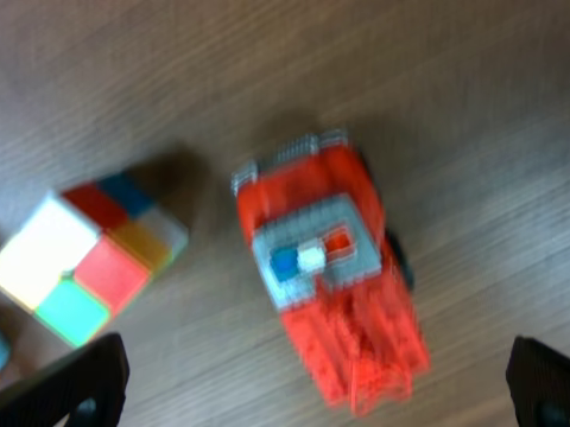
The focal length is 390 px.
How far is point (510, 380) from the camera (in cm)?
9.5
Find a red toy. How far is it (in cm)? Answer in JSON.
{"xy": [312, 214], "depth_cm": 15.2}
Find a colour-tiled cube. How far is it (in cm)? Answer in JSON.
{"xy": [99, 239], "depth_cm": 14.8}
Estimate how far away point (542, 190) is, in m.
0.197
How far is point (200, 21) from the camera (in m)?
0.176
